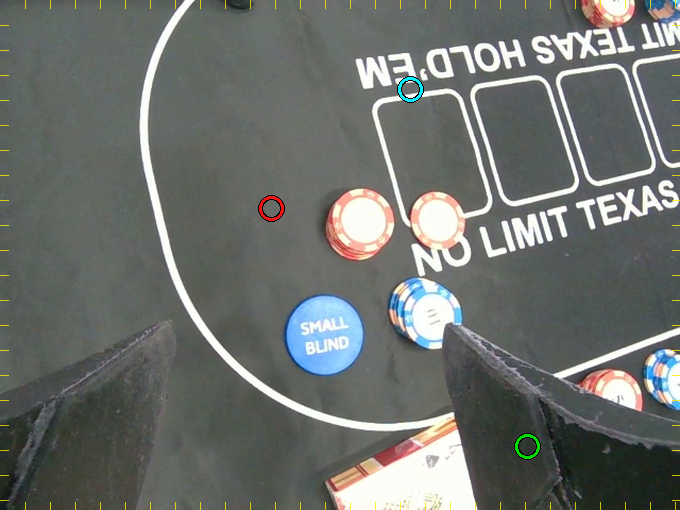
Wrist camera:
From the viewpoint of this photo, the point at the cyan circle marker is 32.5 centimetres away.
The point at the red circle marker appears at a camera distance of 28.8 centimetres.
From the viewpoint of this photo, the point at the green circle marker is 8.8 centimetres away.
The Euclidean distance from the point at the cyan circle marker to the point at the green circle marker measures 28.3 centimetres.
